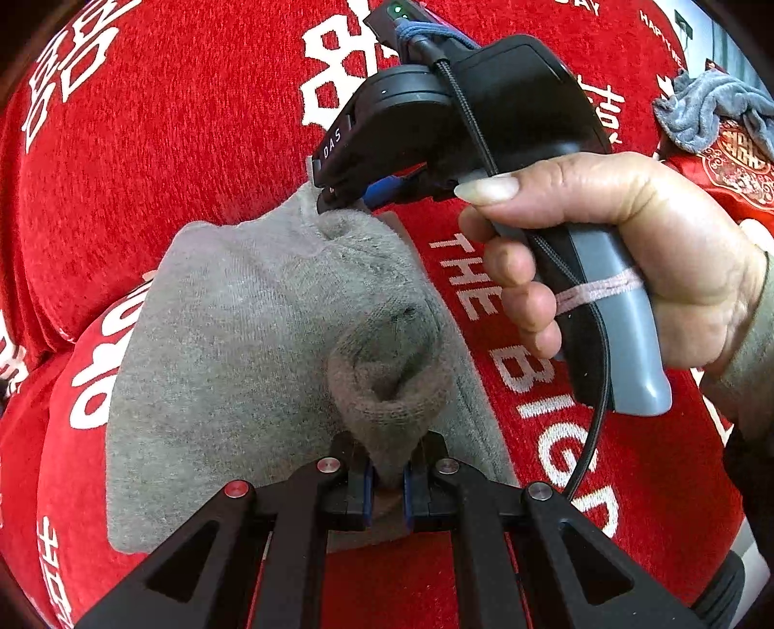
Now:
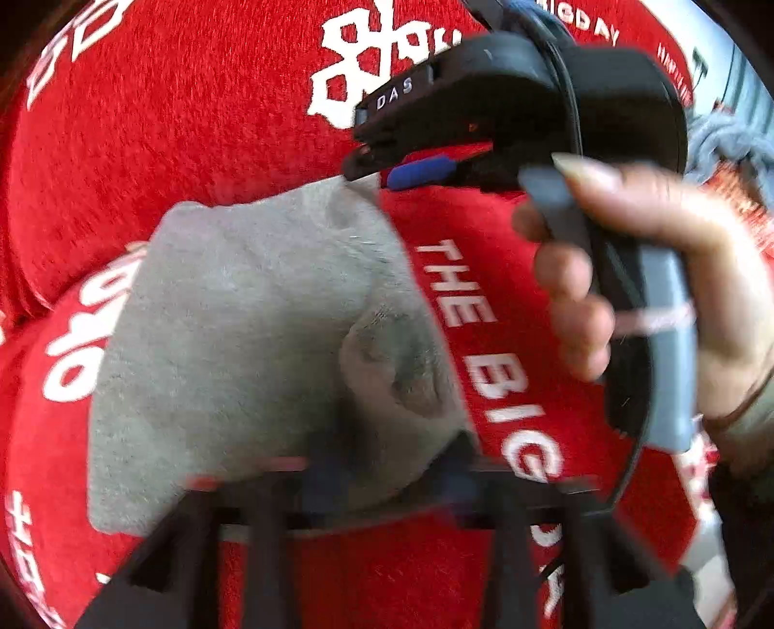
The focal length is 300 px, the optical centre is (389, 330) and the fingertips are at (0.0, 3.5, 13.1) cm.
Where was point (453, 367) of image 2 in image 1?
[472, 363]
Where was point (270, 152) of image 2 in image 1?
[270, 167]
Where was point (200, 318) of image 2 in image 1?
[210, 334]
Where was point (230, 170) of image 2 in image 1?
[233, 189]
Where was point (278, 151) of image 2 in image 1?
[278, 165]
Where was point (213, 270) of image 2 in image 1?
[220, 286]
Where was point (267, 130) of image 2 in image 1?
[264, 146]
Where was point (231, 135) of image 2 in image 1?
[230, 156]
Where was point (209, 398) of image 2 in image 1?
[224, 414]
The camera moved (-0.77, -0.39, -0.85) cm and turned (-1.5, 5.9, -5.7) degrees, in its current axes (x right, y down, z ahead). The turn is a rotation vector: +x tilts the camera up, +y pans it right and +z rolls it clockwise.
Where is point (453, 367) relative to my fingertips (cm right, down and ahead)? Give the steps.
In image 1: (472, 363)
Lens distortion: too large to triangulate
Estimated depth ~ 16.7 cm
Right of the camera = (x - centre x) * depth / focal length = (453 - 389) * 16.7 / 300 = 3.6 cm
Down from the camera = (y - centre y) * depth / focal length = (367 - 330) * 16.7 / 300 = 2.1 cm
Offset = (right, down, depth) - fingertips = (3.6, 2.1, 16.7) - (0.0, 3.5, 13.1) = (3.6, -1.4, 3.6) cm
Between the fingers? no
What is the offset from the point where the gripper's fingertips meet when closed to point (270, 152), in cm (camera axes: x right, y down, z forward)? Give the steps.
In image 1: (270, 167)
Lens distortion: too large to triangulate
Estimated depth ~ 23.3 cm
Right of the camera ~ -11.4 cm
Down from the camera ~ -17.0 cm
Offset = (right, down, depth) - fingertips = (-11.4, -17.0, 23.3) - (0.0, 3.5, 13.1) = (-11.4, -20.5, 10.2) cm
Between the fingers? no
